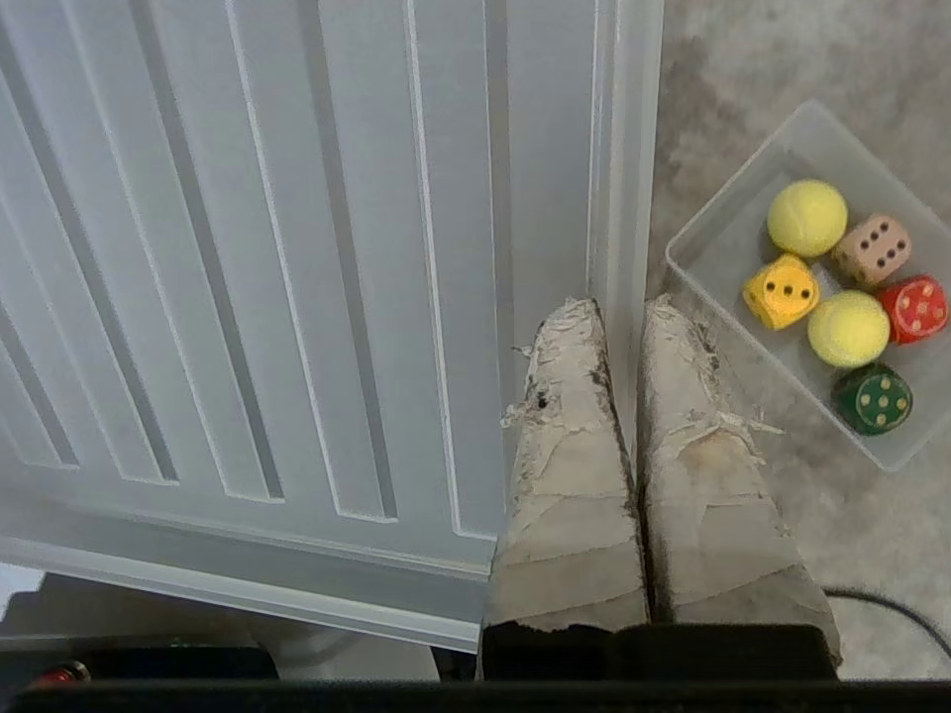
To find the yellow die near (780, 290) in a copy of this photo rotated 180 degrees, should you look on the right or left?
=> left
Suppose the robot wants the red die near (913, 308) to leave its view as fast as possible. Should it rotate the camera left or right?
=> left
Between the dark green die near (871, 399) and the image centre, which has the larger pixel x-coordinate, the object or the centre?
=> the object
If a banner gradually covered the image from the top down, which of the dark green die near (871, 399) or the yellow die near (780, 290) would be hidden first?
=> the yellow die
